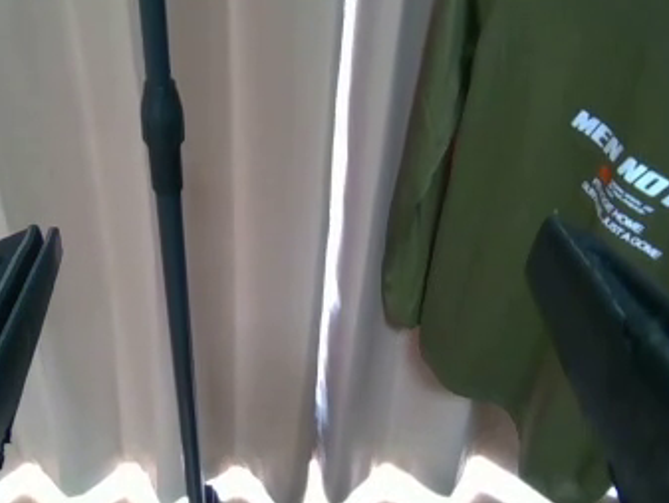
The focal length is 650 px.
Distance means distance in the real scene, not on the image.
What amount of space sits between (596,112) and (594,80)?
0.086 ft

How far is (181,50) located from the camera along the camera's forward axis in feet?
2.159

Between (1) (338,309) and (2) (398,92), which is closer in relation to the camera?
(2) (398,92)

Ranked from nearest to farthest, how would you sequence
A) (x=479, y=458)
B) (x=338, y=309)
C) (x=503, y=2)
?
1. (x=503, y=2)
2. (x=338, y=309)
3. (x=479, y=458)

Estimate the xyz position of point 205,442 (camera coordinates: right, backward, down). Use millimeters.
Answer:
(-220, -1059, 319)

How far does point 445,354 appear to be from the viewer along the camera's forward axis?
0.817 metres

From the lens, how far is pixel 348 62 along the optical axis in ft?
2.196

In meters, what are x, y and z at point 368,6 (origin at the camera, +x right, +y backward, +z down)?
(0.028, -0.629, -0.232)

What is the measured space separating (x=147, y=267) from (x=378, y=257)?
0.971 feet

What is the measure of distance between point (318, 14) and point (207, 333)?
0.470 meters

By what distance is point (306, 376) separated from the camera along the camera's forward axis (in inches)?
36.93

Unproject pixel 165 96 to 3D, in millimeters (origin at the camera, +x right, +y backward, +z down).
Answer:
(-133, -494, -121)

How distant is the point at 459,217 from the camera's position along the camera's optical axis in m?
0.727

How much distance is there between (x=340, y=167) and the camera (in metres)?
0.744

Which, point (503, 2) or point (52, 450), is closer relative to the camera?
point (503, 2)

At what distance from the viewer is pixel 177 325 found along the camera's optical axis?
63.1 centimetres

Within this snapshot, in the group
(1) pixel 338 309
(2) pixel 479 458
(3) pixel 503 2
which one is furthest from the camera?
(2) pixel 479 458

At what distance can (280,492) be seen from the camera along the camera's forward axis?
109.7 centimetres

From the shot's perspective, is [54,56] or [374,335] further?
[374,335]

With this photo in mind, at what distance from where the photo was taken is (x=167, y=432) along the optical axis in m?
1.010

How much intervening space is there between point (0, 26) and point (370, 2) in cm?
36.6

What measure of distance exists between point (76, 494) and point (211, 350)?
41.2 centimetres

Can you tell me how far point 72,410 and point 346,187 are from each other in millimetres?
561
